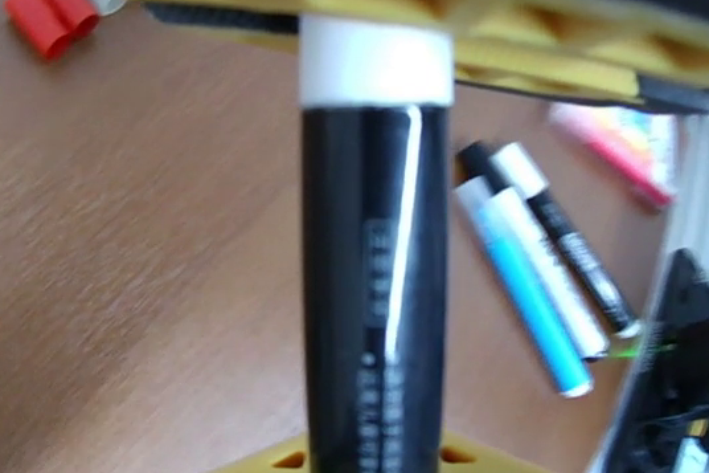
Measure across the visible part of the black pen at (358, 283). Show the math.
Real span ≈ 1.4 cm
Endpoints: (303, 283), (446, 283)
Span in the image = 446 - 303 = 143 px
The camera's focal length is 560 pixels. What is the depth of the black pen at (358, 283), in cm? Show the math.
Depth = focal length × real span / span in the image = 560 × 1.4 / 143 = 5.5 cm
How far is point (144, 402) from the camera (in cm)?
18.0
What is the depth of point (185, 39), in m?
0.251
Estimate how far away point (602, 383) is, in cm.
29.1
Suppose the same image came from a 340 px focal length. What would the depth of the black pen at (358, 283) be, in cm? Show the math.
Depth = focal length × real span / span in the image = 340 × 1.4 / 143 = 3.3 cm
